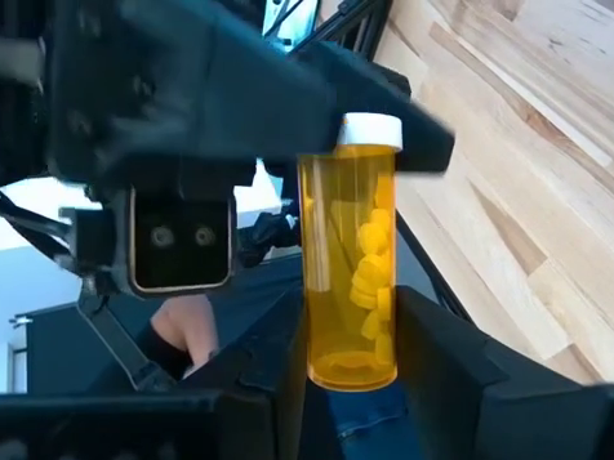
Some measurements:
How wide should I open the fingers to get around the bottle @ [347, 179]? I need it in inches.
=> Roughly 0.8 in.
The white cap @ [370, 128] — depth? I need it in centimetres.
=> Roughly 9.1 cm.
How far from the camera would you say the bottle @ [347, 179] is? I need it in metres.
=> Roughly 0.093 m.
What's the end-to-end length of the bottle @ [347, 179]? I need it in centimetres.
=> Roughly 6.3 cm.
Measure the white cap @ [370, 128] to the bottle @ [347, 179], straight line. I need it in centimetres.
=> Roughly 1.2 cm.
